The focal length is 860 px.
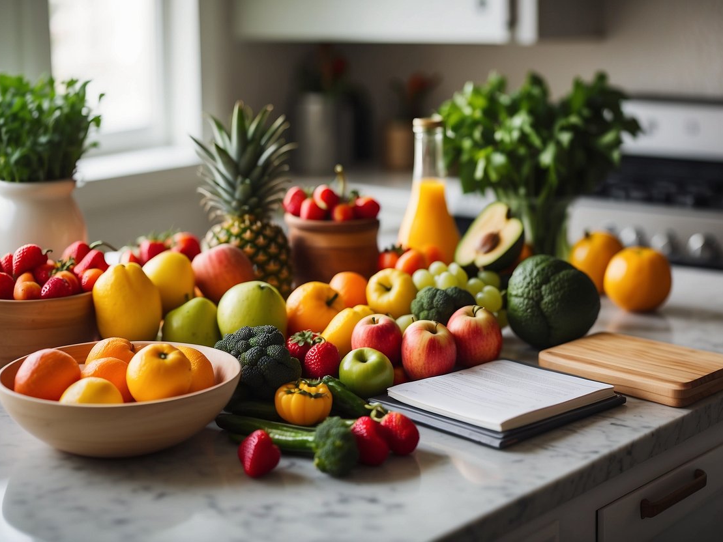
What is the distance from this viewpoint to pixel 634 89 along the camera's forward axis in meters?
3.14

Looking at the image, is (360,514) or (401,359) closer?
(360,514)

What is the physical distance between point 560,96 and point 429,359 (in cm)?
232

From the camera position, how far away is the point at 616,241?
1754mm

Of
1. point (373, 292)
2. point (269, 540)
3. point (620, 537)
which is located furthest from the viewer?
point (373, 292)

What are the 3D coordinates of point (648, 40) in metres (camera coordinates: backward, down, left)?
(-3.07, -0.83, -1.03)

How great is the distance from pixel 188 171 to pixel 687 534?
2.27m

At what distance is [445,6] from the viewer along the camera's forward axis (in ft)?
9.29

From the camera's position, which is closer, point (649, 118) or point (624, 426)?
point (624, 426)

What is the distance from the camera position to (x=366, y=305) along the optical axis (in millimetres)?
1430

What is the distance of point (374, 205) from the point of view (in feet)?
5.32

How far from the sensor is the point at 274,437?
3.41 ft

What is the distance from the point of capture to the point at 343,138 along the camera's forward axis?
11.5ft

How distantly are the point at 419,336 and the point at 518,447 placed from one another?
0.80 feet

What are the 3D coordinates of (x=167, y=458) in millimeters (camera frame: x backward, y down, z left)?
(-1027, 225, 232)

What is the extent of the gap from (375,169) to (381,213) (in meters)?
0.49

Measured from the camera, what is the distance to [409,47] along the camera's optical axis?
3.67m

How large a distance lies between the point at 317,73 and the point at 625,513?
2.71 m

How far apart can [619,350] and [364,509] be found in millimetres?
608

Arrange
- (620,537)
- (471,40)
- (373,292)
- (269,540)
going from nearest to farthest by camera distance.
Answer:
(269,540) < (620,537) < (373,292) < (471,40)

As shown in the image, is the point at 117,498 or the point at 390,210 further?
the point at 390,210

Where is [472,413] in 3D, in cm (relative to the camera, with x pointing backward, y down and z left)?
(-108, 18, -14)

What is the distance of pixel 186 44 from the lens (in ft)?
10.4
